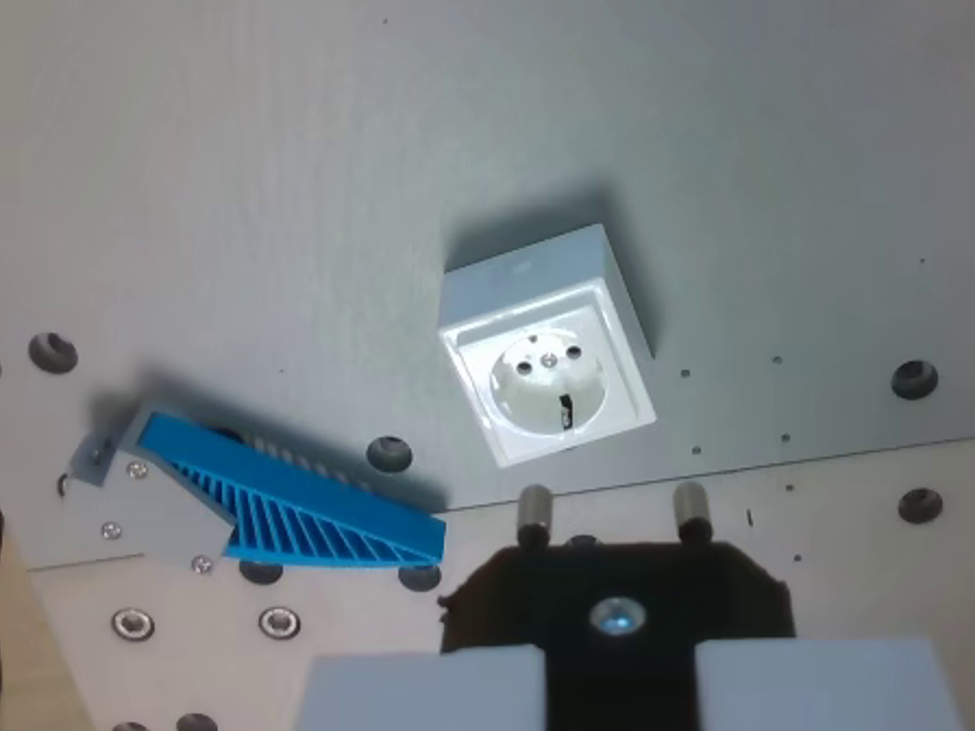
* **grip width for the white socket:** 0.065 m.
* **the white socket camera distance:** 0.447 m.
